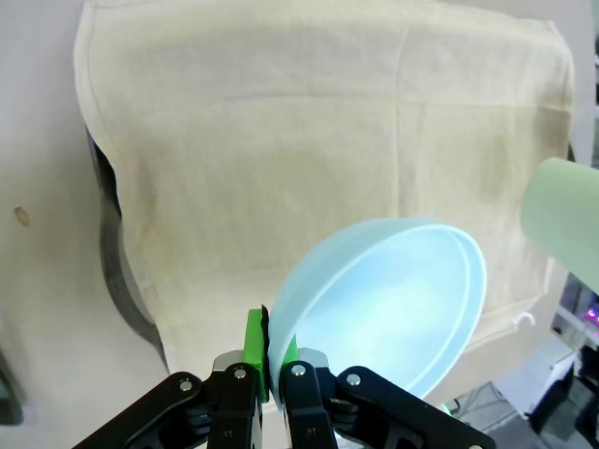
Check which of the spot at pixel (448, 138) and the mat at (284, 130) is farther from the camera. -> Probably the spot at pixel (448, 138).
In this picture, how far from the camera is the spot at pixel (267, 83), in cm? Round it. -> About 20 centimetres.
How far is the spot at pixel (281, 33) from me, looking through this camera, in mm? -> Roughly 187 millimetres.
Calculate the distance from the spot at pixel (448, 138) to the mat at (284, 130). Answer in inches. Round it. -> About 5 inches apart.
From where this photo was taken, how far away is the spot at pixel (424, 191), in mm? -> 268 millimetres.
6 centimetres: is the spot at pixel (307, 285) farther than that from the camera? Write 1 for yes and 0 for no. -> 1
